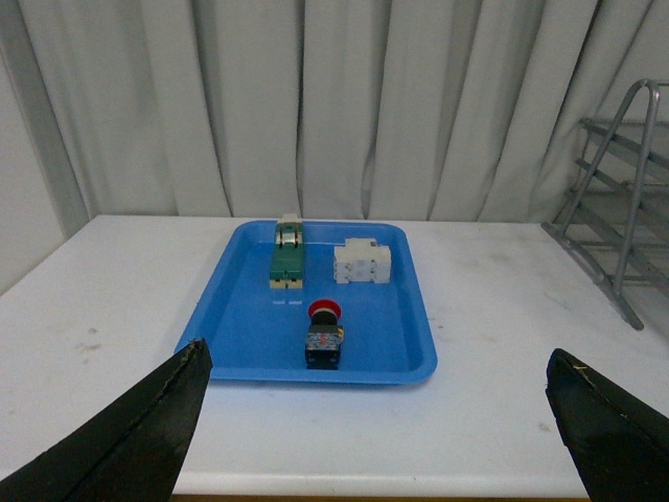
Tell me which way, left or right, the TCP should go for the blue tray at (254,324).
Left
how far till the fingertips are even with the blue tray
12.5 inches
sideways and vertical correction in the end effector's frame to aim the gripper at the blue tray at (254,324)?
4.1 inches left, then 9.9 inches down
